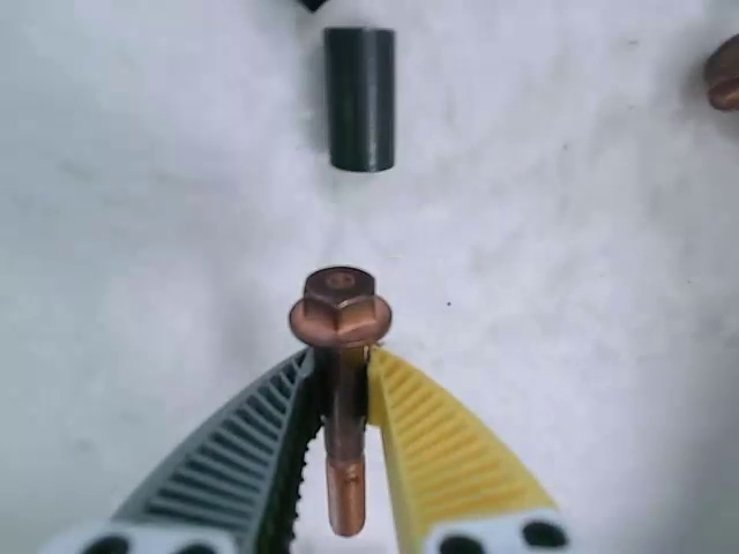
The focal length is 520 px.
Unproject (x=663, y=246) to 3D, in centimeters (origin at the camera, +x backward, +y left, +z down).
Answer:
(-16.6, -9.2, -1.1)

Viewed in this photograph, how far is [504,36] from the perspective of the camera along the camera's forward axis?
0.467 feet

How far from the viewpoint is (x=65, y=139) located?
0.514 ft

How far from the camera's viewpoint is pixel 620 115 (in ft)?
0.492

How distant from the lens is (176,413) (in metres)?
0.195

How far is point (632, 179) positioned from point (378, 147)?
78 mm

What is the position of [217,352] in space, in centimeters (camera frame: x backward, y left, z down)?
(-18.4, 5.4, 2.6)

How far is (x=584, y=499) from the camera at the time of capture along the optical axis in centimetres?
20.7

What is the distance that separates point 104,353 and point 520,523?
0.159 metres

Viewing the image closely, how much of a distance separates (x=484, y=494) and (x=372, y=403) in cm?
3.8

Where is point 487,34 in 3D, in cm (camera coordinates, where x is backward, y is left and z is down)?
(-14.2, -3.2, -6.7)

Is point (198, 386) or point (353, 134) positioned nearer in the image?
point (353, 134)

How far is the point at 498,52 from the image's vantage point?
14.4 centimetres

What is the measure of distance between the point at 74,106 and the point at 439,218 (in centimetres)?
11.3

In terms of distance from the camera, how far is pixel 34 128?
156mm

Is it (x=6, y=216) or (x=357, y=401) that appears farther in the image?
(x=6, y=216)

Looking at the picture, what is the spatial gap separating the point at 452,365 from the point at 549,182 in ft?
0.229

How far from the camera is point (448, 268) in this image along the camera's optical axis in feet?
0.557

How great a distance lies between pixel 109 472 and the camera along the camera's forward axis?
20.6cm

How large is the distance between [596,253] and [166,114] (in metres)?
0.138
